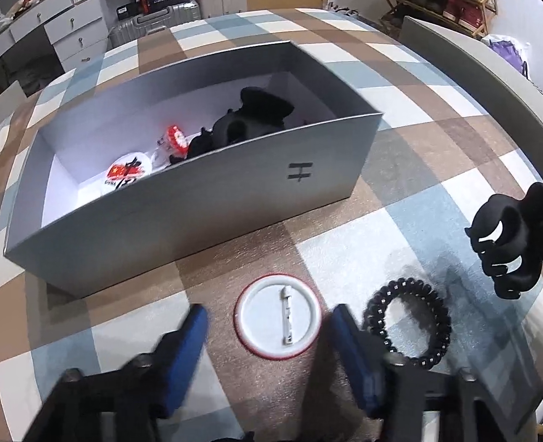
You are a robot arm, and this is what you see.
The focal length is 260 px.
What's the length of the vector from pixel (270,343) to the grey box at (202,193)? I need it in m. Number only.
0.073
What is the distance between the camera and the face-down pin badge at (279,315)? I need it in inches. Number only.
4.6
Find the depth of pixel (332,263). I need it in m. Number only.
0.133
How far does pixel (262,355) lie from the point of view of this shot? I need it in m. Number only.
0.107
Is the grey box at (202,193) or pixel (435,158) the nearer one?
grey box at (202,193)
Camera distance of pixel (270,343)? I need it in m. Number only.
0.110
